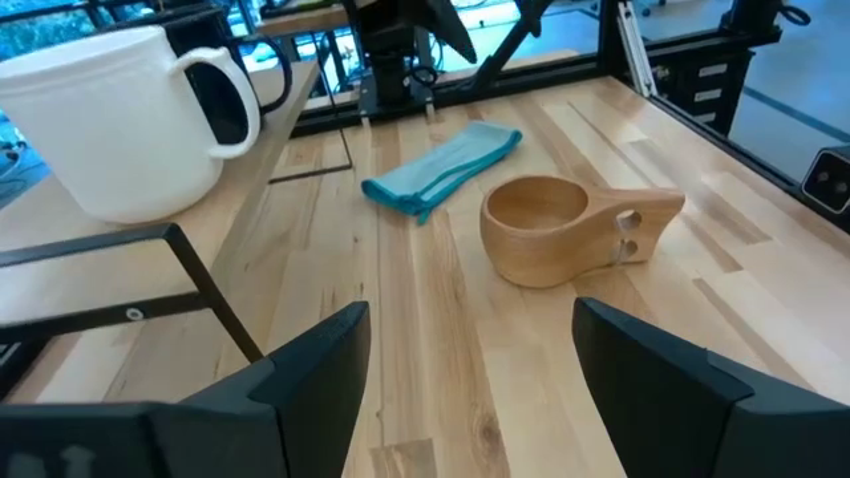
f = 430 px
The distance from the camera to the tan-brown mug seen at <565, 227> is 32.0 centimeters.
The off-center distance of the tan-brown mug seen at <565, 227> from the gripper centerline is 9.0 centimeters to the right.
Taken left-right from the claw, the white mug seen at <98, 101> is located 16.2 centimeters to the left.
Seen from the camera, the dark mug seen at <195, 25> lies at a depth of 27.2 centimeters.
The left/right gap between the gripper fingers and the dark mug seen at <195, 25> measures 16.0 centimeters to the left.
The fingertips would draw even with the white mug seen at <98, 101> after a forward move of 10.8 centimeters.
